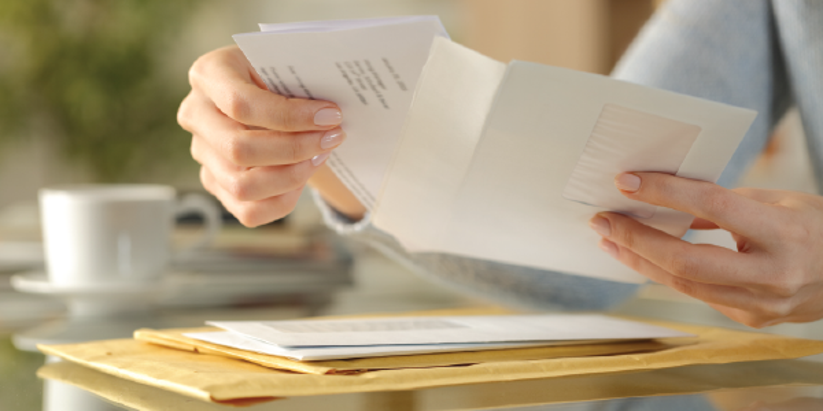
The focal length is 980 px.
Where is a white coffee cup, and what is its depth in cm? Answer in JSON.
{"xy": [115, 232], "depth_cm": 66.3}
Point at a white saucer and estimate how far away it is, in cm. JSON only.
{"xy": [77, 291], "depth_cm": 63.1}
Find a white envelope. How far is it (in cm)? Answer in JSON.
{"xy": [446, 330], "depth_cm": 47.3}
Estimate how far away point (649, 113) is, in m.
0.430
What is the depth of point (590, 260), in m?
0.535
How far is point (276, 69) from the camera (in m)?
0.467
